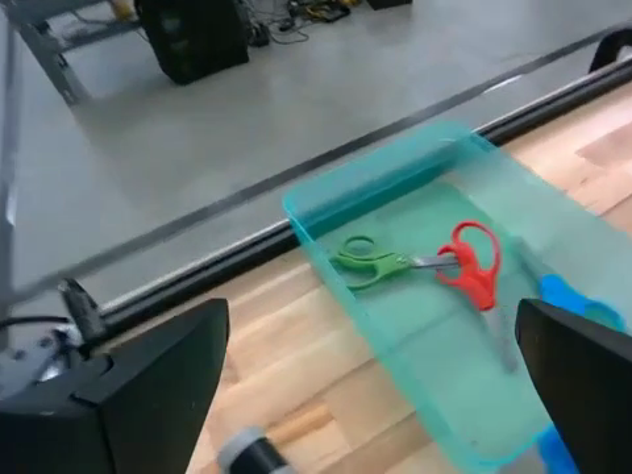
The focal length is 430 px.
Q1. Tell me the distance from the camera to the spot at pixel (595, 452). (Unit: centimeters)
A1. approx. 7.7 cm

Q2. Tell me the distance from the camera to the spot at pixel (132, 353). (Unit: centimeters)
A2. approx. 7.5 cm

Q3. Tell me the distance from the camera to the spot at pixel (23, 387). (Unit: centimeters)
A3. approx. 32.9 cm

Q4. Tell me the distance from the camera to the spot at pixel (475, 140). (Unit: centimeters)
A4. approx. 37.7 cm

